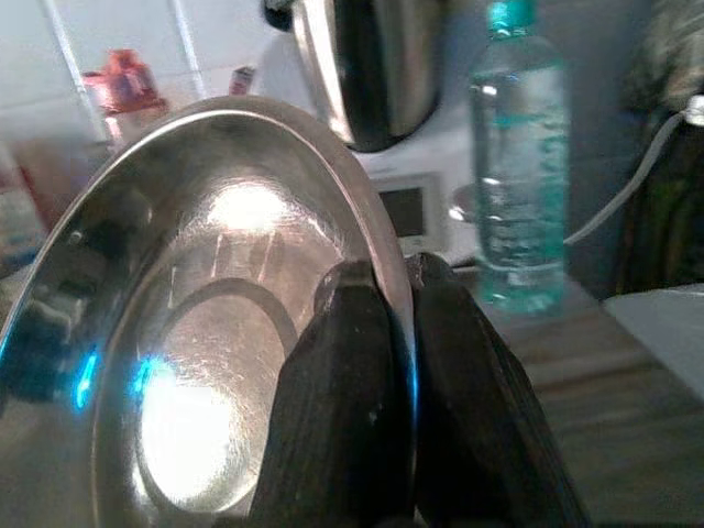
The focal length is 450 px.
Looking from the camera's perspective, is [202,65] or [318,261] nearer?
[318,261]

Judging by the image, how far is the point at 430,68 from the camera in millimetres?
435

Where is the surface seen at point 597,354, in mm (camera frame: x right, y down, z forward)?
(163, 64, 295)

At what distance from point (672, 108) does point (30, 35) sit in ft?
2.55

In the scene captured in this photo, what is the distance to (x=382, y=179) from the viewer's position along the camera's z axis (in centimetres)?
43.6

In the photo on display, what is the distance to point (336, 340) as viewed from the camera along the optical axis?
0.212 feet

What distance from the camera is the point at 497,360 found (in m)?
0.06

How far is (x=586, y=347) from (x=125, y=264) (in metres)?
0.29

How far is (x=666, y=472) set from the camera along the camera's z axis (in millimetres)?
209

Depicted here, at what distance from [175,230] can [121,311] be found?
0.133 feet

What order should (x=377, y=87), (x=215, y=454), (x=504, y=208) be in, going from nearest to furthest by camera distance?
(x=215, y=454) < (x=504, y=208) < (x=377, y=87)

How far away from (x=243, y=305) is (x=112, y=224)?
6.3 centimetres

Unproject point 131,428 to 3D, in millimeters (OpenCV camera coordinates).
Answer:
(-83, 64, 166)

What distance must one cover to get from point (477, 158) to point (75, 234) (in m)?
0.24

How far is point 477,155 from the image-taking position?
299mm

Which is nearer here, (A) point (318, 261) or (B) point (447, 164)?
(A) point (318, 261)

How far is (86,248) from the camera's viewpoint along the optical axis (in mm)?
168

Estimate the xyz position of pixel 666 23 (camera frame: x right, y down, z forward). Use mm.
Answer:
(332, -248, 471)

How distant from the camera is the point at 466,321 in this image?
0.07 meters

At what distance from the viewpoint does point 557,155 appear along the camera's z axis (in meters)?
0.28

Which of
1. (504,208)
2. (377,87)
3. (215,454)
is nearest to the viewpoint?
(215,454)
